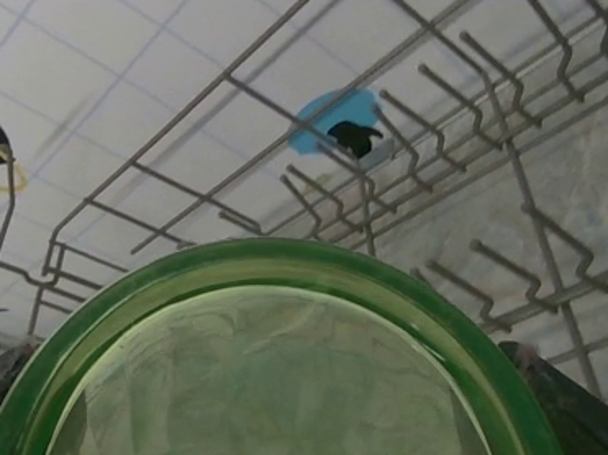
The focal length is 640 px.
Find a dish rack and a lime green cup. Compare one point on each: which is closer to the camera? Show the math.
Dish rack: at (448, 130), depth ≈ 47.3 cm
Lime green cup: at (254, 388), depth ≈ 8.9 cm
Depths: 8.9 < 47.3
Closer to the camera: lime green cup
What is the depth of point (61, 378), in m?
0.086
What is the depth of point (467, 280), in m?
0.391
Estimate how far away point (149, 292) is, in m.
0.088
